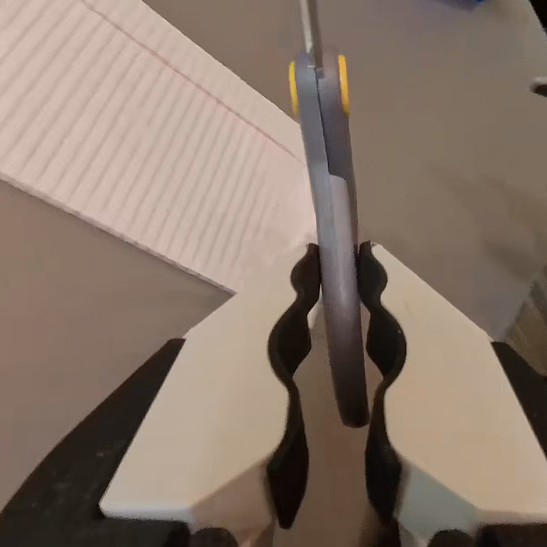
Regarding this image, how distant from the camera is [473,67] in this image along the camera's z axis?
48.7 centimetres

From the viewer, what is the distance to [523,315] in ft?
6.917

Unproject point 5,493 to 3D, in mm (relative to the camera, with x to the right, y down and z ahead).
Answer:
(-90, 76, 171)

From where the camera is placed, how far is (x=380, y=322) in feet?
0.330

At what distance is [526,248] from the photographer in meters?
0.433

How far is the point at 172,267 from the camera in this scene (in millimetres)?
229

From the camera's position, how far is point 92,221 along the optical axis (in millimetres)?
214

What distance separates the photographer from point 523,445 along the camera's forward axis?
67mm

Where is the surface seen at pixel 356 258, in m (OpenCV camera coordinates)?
(0.026, -0.004, 0.134)

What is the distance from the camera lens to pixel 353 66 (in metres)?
0.361

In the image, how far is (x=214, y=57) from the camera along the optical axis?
28.5 centimetres

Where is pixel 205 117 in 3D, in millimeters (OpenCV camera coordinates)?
(-33, -84, 265)
